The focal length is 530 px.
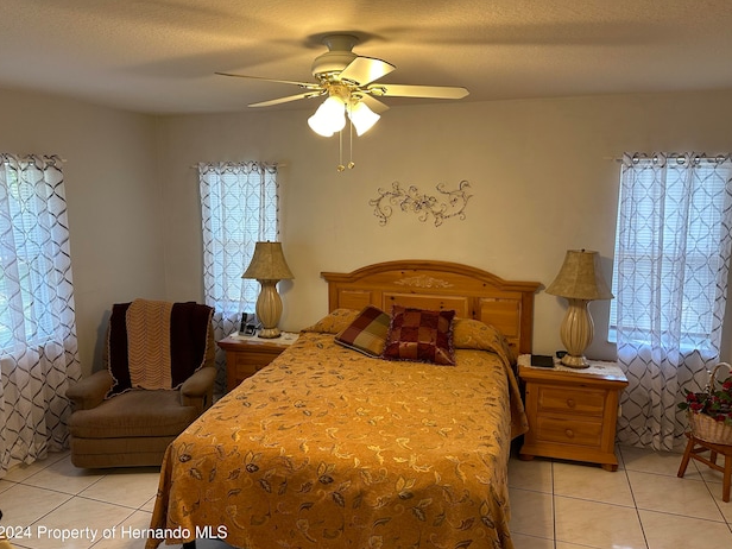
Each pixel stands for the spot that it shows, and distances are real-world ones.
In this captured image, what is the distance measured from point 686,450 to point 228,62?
3.33 m

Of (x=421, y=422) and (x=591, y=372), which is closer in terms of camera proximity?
(x=421, y=422)

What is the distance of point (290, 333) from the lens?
418cm

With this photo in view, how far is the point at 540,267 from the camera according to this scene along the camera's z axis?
3.67 metres

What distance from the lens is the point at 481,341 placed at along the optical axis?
3.48 meters

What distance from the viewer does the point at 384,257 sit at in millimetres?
3975

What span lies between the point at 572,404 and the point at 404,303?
1309 mm

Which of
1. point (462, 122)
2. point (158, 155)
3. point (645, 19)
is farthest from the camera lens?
point (158, 155)

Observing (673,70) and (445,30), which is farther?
(673,70)

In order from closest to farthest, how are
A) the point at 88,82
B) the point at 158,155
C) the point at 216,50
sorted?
the point at 216,50 < the point at 88,82 < the point at 158,155

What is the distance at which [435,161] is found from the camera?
3.78m

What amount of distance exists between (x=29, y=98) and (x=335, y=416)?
9.02 feet

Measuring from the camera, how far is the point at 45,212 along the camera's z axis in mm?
3350

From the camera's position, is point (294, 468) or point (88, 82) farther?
point (88, 82)

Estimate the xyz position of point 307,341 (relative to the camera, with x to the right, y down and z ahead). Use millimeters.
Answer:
(-405, 462, 3663)

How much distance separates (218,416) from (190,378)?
40.6 inches

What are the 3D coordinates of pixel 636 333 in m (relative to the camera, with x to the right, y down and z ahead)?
(1.78, 0.39, 3.51)

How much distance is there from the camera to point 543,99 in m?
3.53

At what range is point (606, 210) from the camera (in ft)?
11.5

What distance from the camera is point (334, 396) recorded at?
2743 millimetres

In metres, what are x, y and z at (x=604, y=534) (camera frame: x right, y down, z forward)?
(1.20, 1.30, 2.68)

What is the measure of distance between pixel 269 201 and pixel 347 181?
64 cm

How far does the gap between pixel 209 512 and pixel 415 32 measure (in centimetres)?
209
